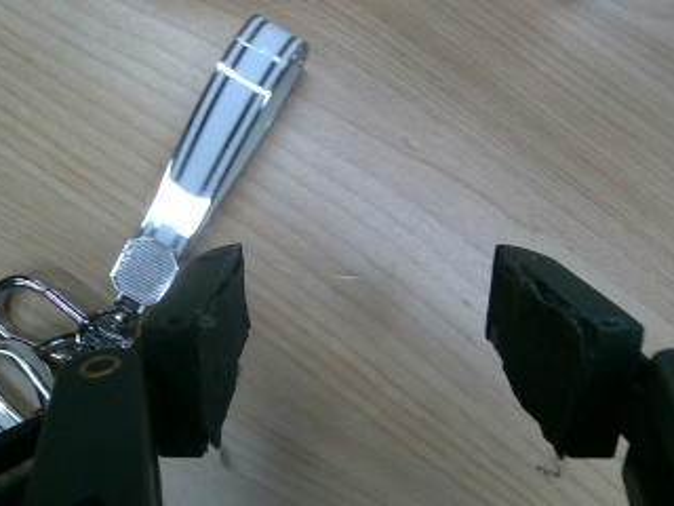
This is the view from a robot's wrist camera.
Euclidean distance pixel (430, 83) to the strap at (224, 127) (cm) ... 7.0
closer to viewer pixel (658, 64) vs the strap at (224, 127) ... strap at (224, 127)
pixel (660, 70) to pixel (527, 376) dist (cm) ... 13.8
